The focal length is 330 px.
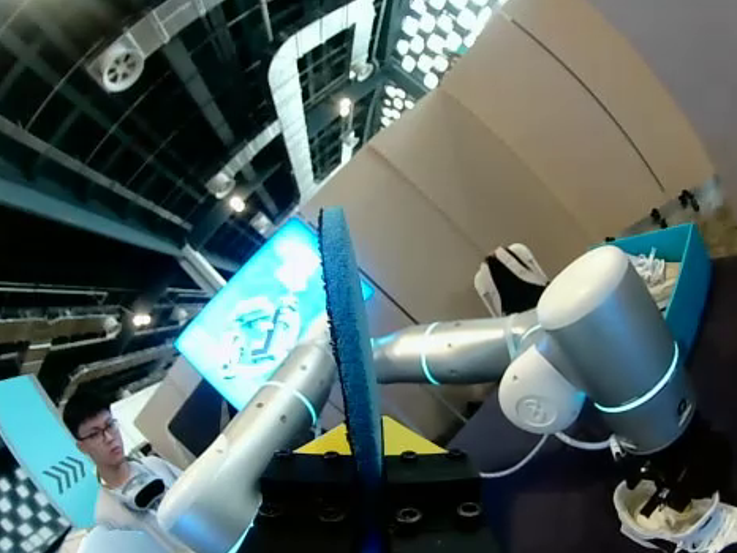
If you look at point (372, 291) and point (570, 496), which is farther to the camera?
point (372, 291)

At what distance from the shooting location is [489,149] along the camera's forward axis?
221.7 cm

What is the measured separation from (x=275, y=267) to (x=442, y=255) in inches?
41.48

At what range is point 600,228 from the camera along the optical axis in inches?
86.41

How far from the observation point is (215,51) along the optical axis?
363.5cm

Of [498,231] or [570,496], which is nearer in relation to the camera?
[570,496]

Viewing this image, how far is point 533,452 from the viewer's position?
61.1 centimetres

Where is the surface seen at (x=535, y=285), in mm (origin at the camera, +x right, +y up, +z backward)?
(928, -38, -1694)

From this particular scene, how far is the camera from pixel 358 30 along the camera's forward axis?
4576 millimetres

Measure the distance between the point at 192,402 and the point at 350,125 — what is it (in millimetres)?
6334

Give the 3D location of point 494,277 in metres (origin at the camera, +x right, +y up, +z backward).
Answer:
(0.740, 0.001, -1.870)

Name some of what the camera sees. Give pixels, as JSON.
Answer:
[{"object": "insole", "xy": [353, 367]}]

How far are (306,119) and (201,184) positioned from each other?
2361 millimetres

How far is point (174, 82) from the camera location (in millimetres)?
3683

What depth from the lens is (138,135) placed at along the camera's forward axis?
3853mm

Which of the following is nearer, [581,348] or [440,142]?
[581,348]

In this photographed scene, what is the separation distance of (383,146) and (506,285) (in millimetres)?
1208

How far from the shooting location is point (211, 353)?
5.531 feet
